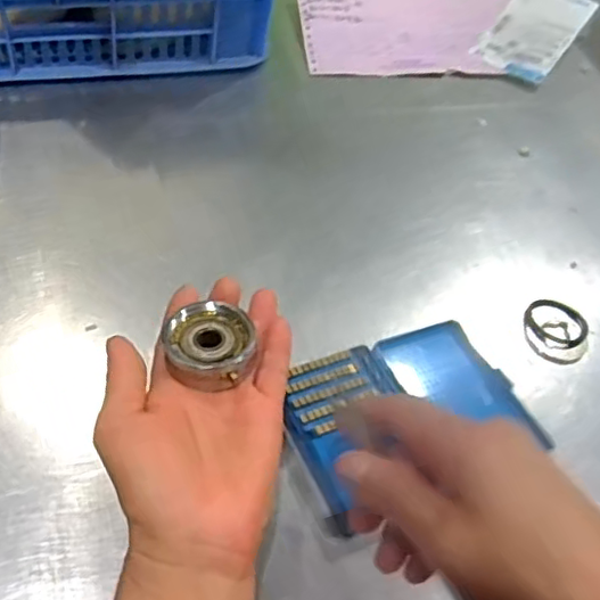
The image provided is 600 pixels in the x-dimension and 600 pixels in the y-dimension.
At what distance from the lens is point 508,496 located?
0.26 metres

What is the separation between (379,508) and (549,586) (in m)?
0.07

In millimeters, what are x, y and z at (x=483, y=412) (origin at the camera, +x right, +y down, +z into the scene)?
(109, 70, 445)

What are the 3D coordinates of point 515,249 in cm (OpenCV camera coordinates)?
(16.2, -4.0, 56.6)

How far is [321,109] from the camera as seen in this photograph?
2.070 ft

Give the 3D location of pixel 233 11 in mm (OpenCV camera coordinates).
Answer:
(-66, -268, 617)

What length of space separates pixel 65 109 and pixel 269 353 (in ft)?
1.16

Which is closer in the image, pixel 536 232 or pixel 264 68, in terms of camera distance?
pixel 536 232

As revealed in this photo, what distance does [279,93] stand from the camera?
0.63 m

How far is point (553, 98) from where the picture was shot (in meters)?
0.69

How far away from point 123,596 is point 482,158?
1.571 ft

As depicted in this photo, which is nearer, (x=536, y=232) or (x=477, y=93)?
(x=536, y=232)

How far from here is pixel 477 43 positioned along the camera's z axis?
719 millimetres

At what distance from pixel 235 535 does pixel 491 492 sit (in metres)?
0.11

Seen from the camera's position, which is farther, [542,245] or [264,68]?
[264,68]

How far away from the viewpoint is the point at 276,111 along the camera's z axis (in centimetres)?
61.9

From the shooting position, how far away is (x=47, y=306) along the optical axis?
44.6cm

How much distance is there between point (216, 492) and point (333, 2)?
1.901ft

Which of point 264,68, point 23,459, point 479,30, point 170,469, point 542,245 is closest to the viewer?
point 170,469

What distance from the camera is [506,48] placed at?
72.4cm

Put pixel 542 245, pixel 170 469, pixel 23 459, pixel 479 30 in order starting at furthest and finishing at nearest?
pixel 479 30 > pixel 542 245 > pixel 23 459 > pixel 170 469

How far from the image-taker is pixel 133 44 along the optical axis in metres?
0.60
